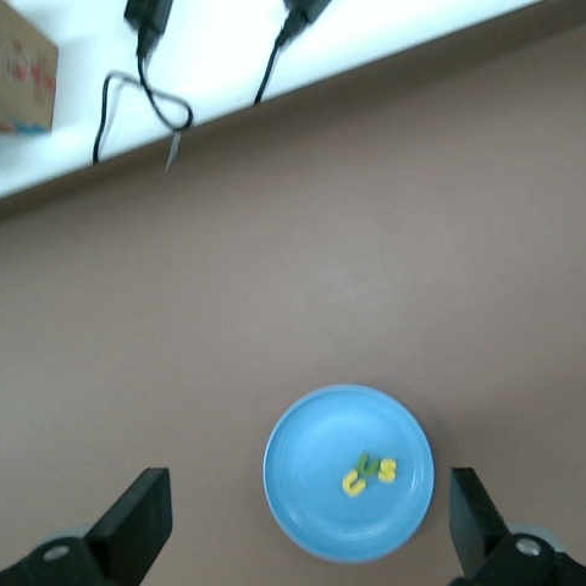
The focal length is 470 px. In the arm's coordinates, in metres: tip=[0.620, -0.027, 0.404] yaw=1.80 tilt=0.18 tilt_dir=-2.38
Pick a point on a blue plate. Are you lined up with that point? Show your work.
Blue plate: at (313, 518)
Going straight down, the gripper lands at: (365, 370)
Offset right in the picture ≈ -0.066 m
Offset up in the picture ≈ -0.172 m
Picture right, in the arm's axes = (cos(yaw), sin(yaw)) = (cos(1.80), sin(1.80)) = (-0.227, 0.974)
Picture up, in the arm's axes = (-sin(yaw), cos(yaw)) = (-0.974, -0.227)
Move = offset right × picture right + offset up × picture up = -0.066 × (-0.227, 0.974) + (-0.172) × (-0.974, -0.227) = (0.183, -0.025) m
Goal = tip + move = (0.620, -0.027) + (0.183, -0.025) = (0.803, -0.052) m
Length of the move = √(0.183² + (-0.025)²) = 0.185 m
Lined up (within 0.02 m)? 0.185 ≥ 0.02, so no
